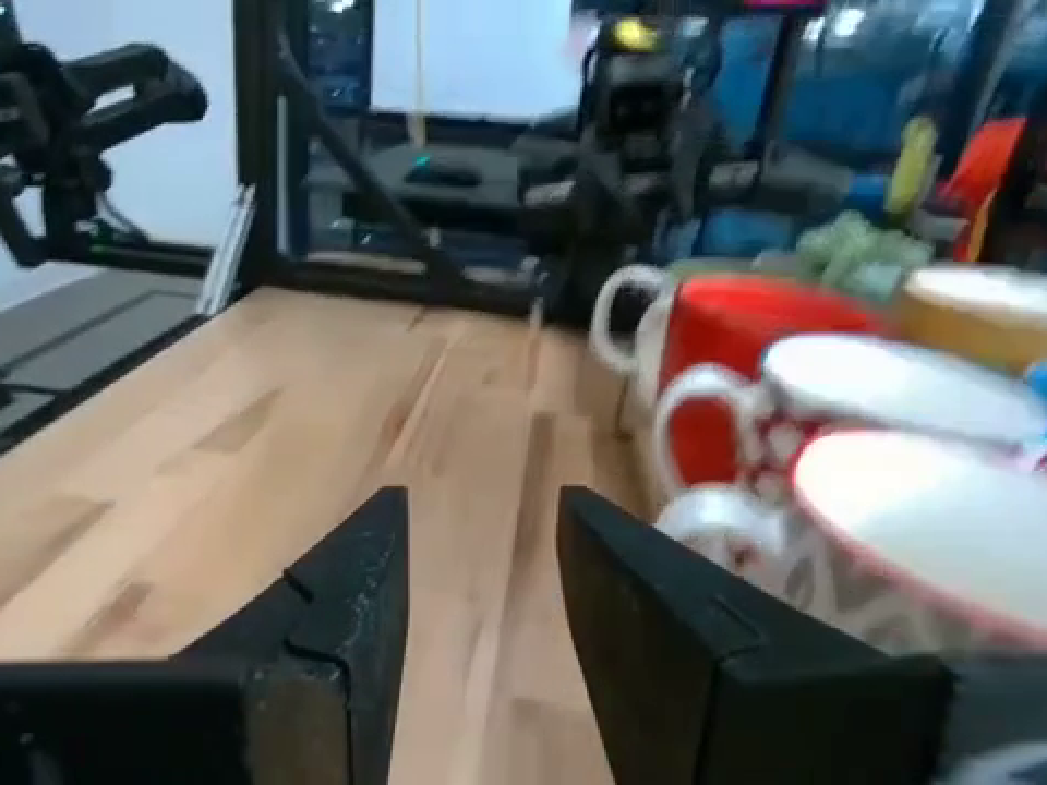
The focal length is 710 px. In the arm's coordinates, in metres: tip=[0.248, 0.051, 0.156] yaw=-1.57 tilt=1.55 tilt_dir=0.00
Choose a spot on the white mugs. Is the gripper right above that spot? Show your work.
White mugs: at (936, 459)
Spot straight below the gripper: below the image
Offset right in the image ~ 0.126 m
Offset up in the image ~ 0.072 m
Image right, in the arm's axes = (cos(yaw), sin(yaw)) = (cos(-1.57), sin(-1.57)) = (0.001, -1.000)
Image up, in the arm's axes = (-sin(yaw), cos(yaw)) = (1.000, 0.001)
Move = offset right * image right + offset up * image up = 0.126 * (0.001, -1.000) + 0.072 * (1.000, 0.001) = (0.072, -0.126) m
Target = tip + move = (0.248, 0.051) + (0.072, -0.126) = (0.320, -0.075) m
Distance to move = sqrt(0.072**2 + (-0.126)**2) = 0.145 m
Lined up (within 0.02 m)? 0.145 >= 0.02, so no
